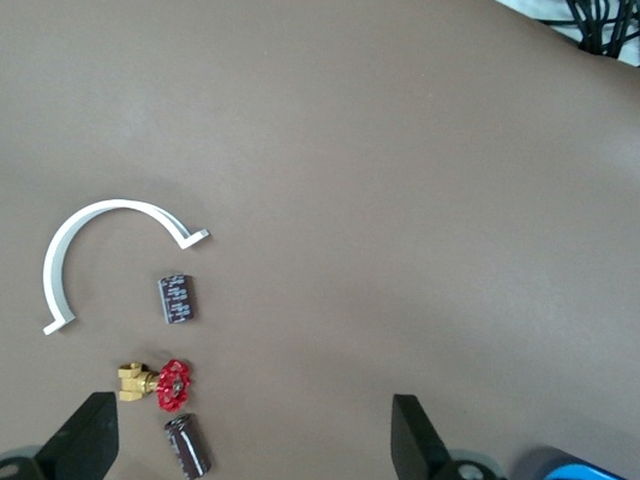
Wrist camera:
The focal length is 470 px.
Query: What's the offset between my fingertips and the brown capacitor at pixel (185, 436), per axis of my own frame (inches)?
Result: 3.7 inches to the left, 6.6 inches down and 12.2 inches forward in the hand's frame.
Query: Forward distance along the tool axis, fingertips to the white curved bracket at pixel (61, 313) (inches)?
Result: Approx. 12.6 inches.
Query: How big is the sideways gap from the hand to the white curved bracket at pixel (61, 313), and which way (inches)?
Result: Something like 8.8 inches to the left.
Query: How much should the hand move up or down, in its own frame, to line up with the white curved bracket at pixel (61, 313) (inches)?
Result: The gripper's vertical error to the white curved bracket at pixel (61, 313), expressed in its own frame, is 1.6 inches down.
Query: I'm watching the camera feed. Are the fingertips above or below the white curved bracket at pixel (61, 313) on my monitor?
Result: The fingertips appear below the white curved bracket at pixel (61, 313) in the image.
